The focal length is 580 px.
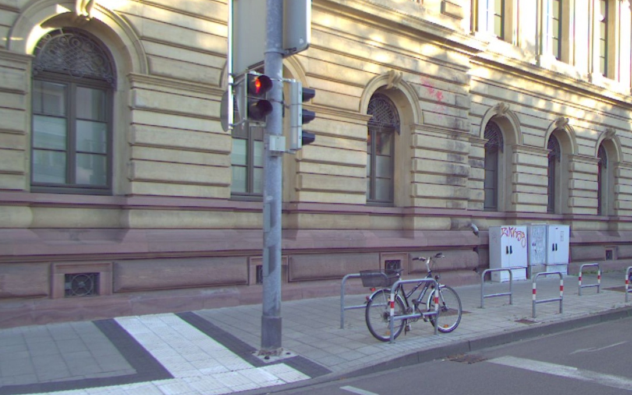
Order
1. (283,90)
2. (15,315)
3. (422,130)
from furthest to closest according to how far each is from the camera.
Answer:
1. (422,130)
2. (15,315)
3. (283,90)

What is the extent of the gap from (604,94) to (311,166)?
1213 centimetres

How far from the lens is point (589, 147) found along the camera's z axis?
17.9m

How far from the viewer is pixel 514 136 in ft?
52.1

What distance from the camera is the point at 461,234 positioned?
1346 centimetres

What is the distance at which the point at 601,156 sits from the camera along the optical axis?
18.3 m

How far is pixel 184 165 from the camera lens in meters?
9.65

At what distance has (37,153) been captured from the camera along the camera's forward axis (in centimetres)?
906

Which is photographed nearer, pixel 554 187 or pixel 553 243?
pixel 553 243

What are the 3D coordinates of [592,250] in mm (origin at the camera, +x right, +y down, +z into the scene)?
(8788, 1595, 17658)

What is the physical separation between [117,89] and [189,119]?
1145mm

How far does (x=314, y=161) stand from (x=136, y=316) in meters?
4.34

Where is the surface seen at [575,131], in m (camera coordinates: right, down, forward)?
(8.05, -1.95, 17.48)

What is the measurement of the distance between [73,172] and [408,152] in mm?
7001

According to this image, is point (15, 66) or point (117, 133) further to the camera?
point (117, 133)

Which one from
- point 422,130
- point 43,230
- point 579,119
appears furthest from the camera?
point 579,119

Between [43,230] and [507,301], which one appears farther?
[507,301]

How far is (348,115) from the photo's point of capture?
38.6 feet

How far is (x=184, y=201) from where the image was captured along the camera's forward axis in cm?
957

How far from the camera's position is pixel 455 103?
1377 centimetres

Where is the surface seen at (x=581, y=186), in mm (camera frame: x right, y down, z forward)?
(8400, -326, 17677)

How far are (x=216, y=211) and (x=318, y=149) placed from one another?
2442mm

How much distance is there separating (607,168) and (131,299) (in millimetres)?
16929
